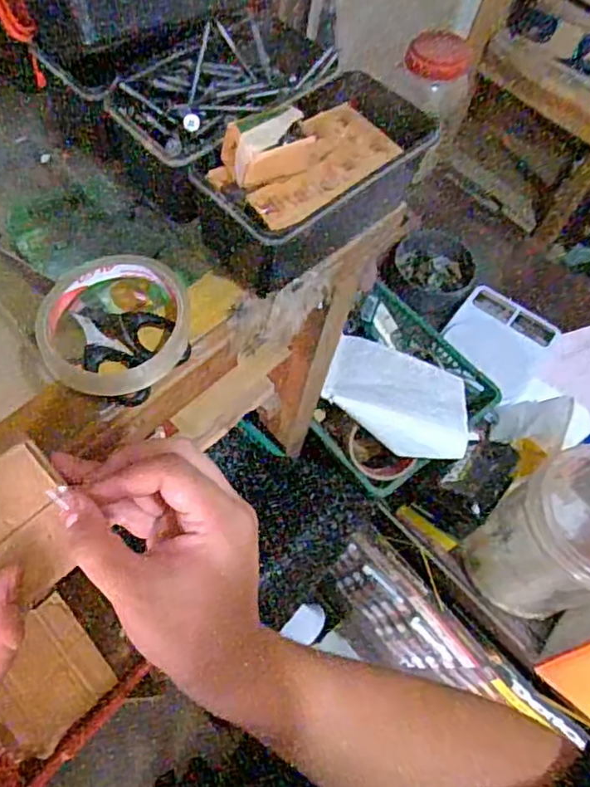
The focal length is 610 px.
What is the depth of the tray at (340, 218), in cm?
36.4
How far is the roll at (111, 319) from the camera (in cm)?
35.7
